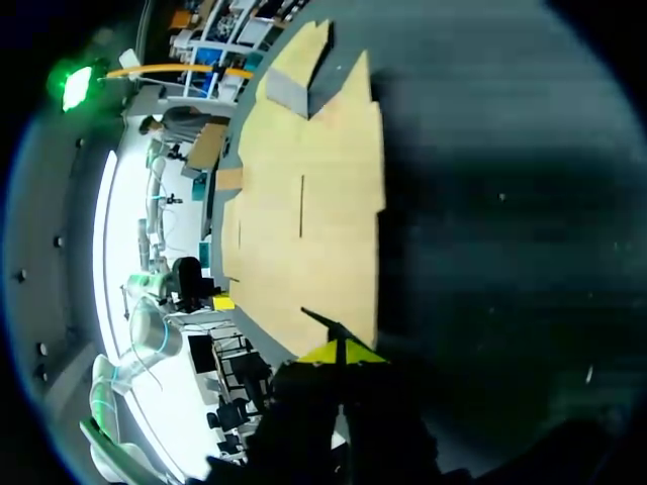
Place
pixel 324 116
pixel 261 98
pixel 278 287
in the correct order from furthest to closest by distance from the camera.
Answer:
pixel 261 98 → pixel 278 287 → pixel 324 116

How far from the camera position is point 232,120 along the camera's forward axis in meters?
0.586

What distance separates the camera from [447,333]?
64 millimetres

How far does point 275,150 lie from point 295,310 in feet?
0.509

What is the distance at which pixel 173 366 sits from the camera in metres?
2.176

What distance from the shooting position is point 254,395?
6.559 ft

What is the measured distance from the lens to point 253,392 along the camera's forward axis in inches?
79.28

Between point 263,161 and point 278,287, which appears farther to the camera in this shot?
point 263,161

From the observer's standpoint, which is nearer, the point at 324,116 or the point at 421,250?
the point at 421,250

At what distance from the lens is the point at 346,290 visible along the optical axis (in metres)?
0.103

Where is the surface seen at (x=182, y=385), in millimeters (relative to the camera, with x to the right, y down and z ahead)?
(-2457, 1980, 2206)

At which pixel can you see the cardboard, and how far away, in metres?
(303, 211), 0.137 metres

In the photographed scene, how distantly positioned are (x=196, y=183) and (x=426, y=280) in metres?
2.431

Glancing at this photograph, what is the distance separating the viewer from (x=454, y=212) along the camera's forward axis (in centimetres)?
6.2

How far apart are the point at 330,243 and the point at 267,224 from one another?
10.4 centimetres

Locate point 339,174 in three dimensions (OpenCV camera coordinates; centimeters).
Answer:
(0.0, -4.6, 10.7)

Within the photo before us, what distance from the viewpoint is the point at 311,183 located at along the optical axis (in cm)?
13.0

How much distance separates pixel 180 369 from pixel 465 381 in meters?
3.691
